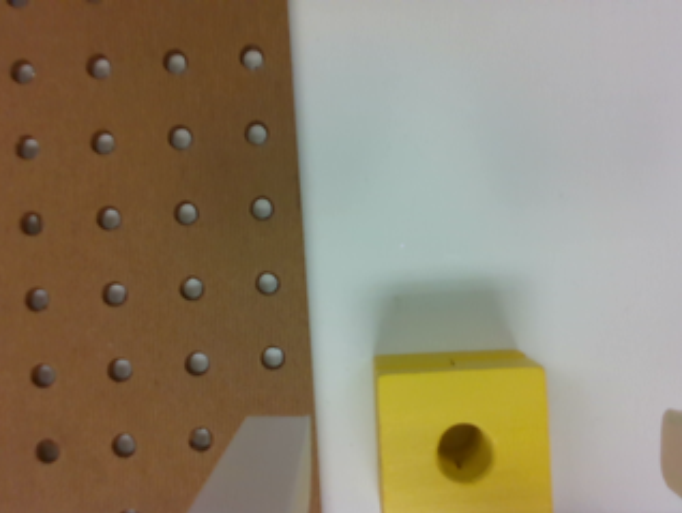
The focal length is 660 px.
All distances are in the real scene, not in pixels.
pixel x=273, y=50 to pixel x=314, y=346 dist: 10.0 centimeters.
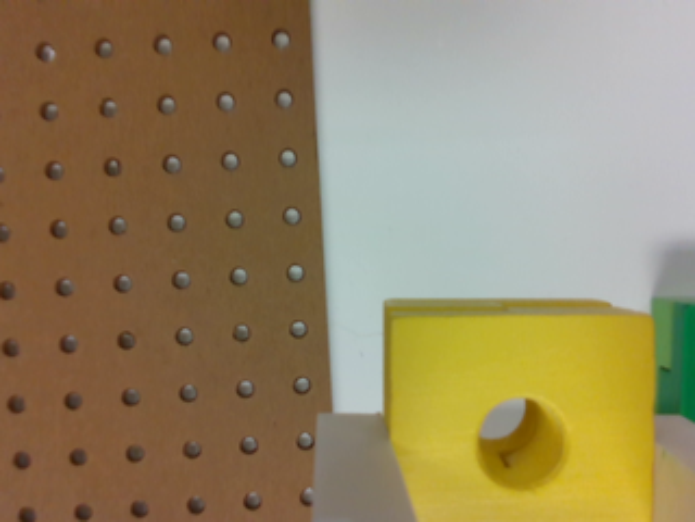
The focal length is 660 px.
pixel x=639, y=220 to pixel x=524, y=53 dist: 8.9 centimeters.
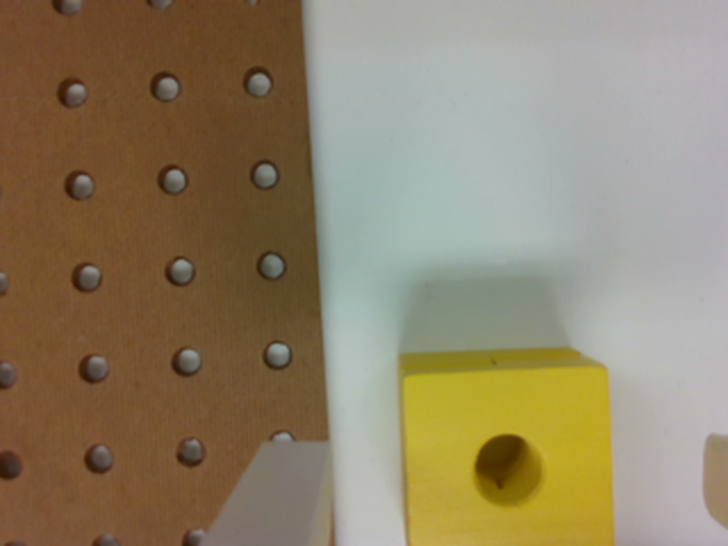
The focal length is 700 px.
pixel x=428, y=506 to pixel x=403, y=262 dist: 6.6 centimeters.
